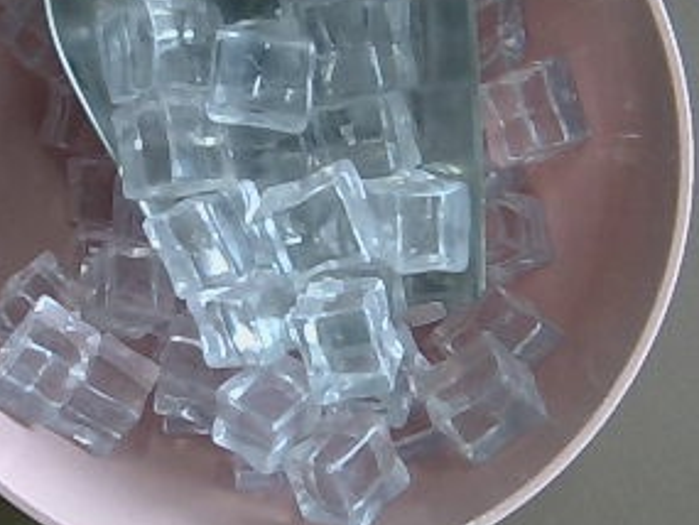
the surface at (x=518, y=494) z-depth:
27.3 cm
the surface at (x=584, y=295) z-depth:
30.6 cm
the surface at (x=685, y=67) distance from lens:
37.3 cm
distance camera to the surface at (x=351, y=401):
28.2 cm
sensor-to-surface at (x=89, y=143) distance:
33.1 cm
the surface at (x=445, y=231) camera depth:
27.6 cm
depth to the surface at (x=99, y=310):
29.8 cm
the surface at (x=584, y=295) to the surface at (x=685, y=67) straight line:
10.5 cm
